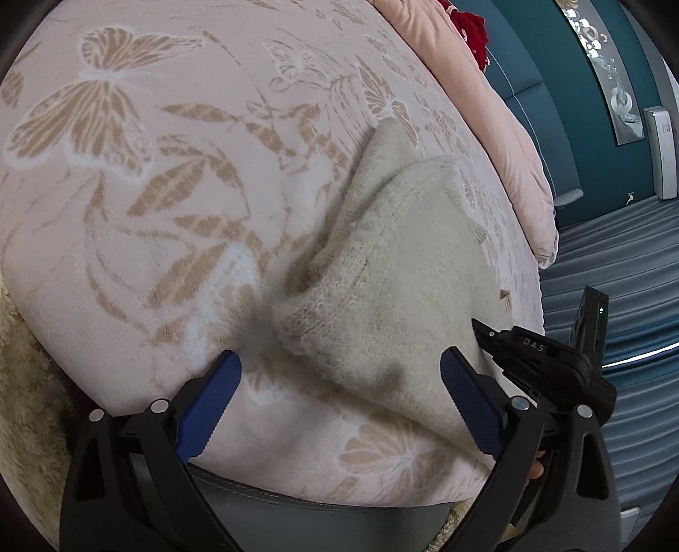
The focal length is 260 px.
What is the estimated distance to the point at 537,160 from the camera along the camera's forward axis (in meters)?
1.100

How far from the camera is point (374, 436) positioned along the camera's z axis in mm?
146

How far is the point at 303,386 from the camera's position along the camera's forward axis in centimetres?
12.2

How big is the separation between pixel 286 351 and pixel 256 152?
0.106 m

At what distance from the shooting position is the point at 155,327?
8.2cm

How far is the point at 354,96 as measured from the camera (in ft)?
0.724

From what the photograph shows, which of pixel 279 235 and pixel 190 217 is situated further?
pixel 279 235

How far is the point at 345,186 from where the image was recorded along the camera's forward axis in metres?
0.170

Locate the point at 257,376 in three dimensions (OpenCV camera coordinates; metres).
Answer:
(-0.037, 0.045, 0.108)

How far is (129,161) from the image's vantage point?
3.06 inches

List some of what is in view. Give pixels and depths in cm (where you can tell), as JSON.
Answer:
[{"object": "pink quilt", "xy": [509, 140], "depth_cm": 82.0}, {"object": "cream fluffy rug", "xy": [25, 403]}, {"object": "sweater", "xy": [403, 271]}]

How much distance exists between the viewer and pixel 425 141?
0.335 metres

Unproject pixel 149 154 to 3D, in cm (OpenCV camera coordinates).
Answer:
(-8.5, -5.4, 8.5)

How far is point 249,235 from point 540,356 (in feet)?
0.741

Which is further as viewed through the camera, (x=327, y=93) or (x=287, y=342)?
(x=327, y=93)

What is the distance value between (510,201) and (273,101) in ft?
4.261

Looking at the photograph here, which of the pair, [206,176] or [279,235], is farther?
[279,235]

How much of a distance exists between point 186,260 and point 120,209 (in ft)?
0.124
